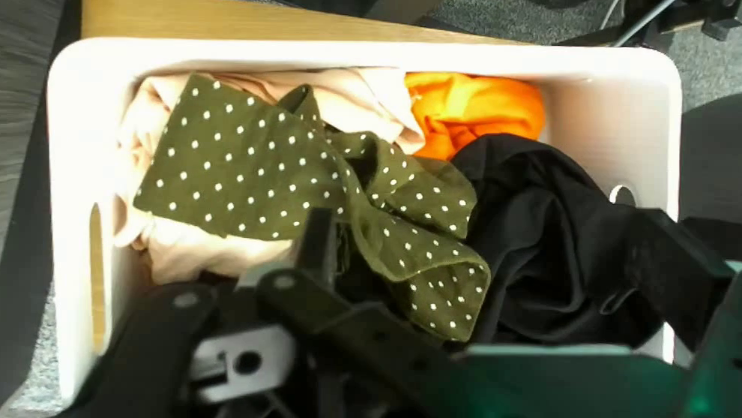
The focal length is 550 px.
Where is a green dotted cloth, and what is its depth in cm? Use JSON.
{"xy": [253, 165], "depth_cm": 33.9}
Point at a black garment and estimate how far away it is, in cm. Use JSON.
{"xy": [546, 229], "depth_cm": 40.1}
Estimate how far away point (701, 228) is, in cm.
58.7
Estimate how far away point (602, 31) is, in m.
0.448
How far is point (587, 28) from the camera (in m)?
1.248
